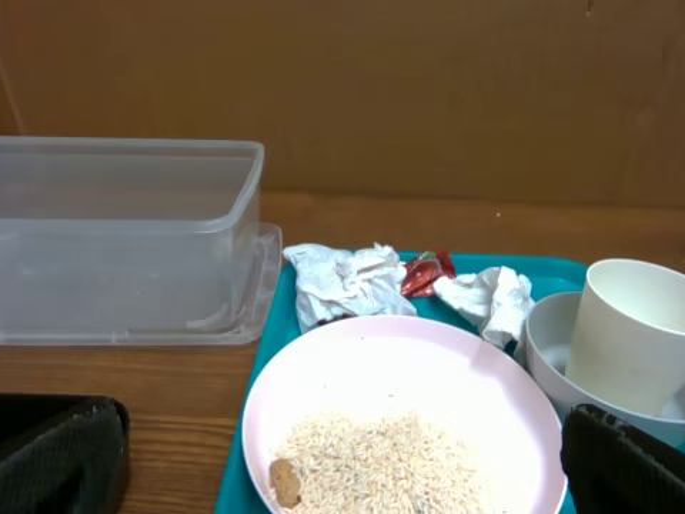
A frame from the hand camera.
- pixel (36,223) depth (centimeters): 31
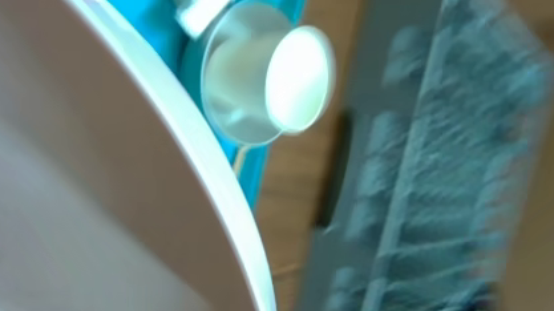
- pixel (273,92) depth (centimeters): 31
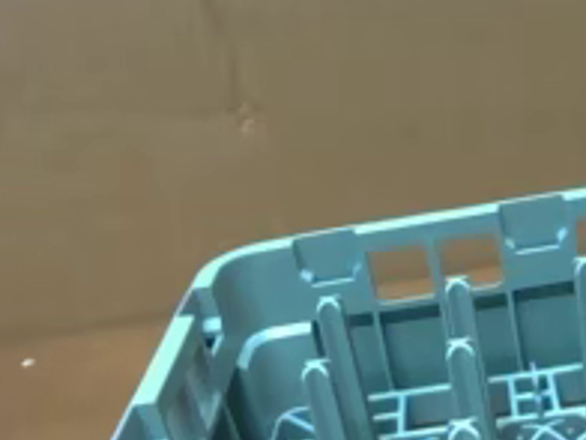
- pixel (402,70) depth (centimeters): 59
